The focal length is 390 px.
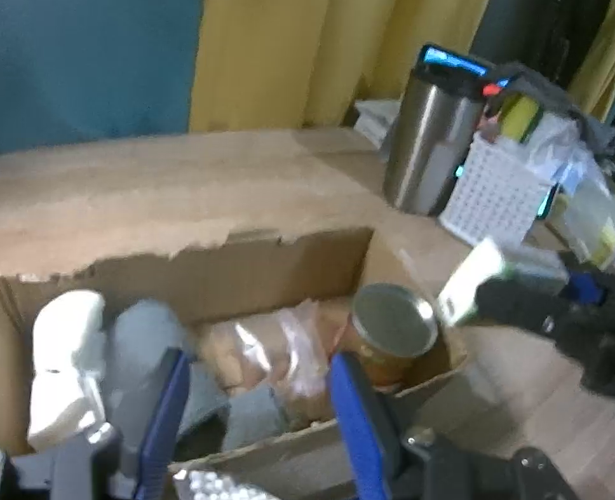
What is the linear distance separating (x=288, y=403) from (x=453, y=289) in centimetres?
10.3

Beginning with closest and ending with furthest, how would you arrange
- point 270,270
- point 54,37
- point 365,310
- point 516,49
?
point 365,310 → point 270,270 → point 54,37 → point 516,49

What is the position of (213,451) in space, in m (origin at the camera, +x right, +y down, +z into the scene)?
(-0.045, 0.102, 0.175)

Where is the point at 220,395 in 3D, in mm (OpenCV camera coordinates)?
(-44, 76, 188)

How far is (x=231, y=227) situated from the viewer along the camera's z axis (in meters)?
0.353

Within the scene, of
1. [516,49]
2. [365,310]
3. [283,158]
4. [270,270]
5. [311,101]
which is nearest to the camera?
[365,310]

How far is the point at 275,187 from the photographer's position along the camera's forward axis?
42.0 cm

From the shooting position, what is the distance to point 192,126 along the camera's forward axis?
1.562 ft

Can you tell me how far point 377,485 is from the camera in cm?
6.8

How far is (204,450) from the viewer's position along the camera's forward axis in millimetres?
171

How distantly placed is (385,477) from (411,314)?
0.167 meters

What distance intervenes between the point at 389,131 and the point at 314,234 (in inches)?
11.47

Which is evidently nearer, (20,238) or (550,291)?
(550,291)

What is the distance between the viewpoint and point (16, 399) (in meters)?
0.155

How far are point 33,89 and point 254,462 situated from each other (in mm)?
434

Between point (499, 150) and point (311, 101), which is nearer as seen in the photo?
point (499, 150)

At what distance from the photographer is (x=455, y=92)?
0.336 metres

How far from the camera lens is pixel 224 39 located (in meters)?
0.400

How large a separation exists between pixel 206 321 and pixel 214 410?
86 millimetres

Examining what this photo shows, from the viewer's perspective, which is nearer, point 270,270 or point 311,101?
point 270,270

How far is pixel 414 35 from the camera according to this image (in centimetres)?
51.1

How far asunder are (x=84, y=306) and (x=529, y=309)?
22.3 cm

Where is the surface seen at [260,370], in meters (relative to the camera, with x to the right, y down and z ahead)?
(-0.025, 0.066, 0.205)
